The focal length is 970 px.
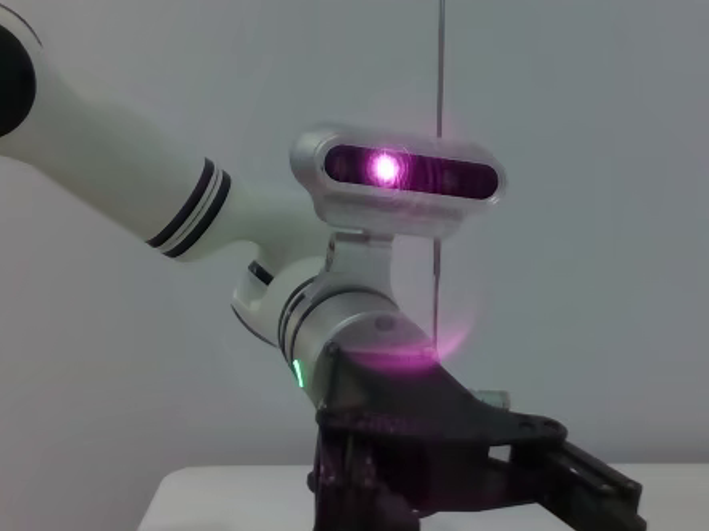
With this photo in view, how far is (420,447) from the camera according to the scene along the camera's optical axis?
33.9 centimetres

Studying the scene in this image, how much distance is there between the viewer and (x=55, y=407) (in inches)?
31.54

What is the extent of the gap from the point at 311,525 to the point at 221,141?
0.966 feet

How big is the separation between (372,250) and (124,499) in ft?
1.49

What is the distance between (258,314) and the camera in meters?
0.52

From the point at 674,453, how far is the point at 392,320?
482mm

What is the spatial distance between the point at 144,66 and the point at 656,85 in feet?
1.30

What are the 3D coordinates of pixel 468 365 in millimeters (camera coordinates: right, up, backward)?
(94, -83, -802)

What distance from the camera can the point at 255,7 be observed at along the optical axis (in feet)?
2.39

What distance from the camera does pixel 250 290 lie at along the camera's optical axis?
1.744ft

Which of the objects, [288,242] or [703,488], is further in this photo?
[703,488]

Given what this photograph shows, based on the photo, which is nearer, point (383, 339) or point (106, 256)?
point (383, 339)

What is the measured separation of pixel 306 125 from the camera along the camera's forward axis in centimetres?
75.2

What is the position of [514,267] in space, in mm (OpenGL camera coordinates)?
(130, -2, -784)

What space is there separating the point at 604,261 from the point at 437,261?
0.14 m

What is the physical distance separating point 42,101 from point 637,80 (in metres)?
0.49

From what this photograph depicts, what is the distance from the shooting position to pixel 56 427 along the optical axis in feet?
2.64

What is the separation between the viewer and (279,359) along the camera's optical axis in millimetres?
794

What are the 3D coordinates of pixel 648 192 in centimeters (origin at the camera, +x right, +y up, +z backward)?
(23.8, 5.9, -77.4)

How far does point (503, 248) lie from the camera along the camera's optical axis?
78.0cm

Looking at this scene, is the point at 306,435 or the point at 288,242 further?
the point at 306,435
